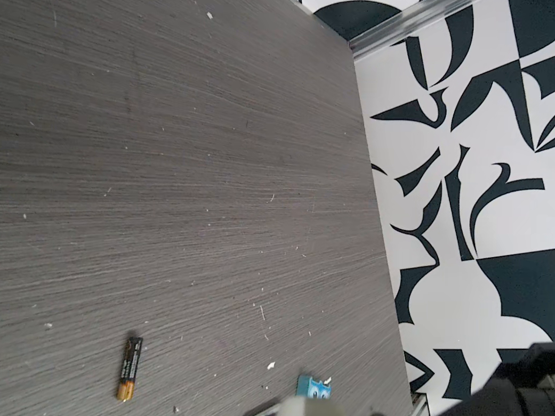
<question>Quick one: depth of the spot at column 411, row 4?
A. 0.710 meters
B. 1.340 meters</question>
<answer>A</answer>
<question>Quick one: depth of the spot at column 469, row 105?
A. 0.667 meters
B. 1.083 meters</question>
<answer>A</answer>
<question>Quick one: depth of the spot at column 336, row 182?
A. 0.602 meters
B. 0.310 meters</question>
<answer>A</answer>
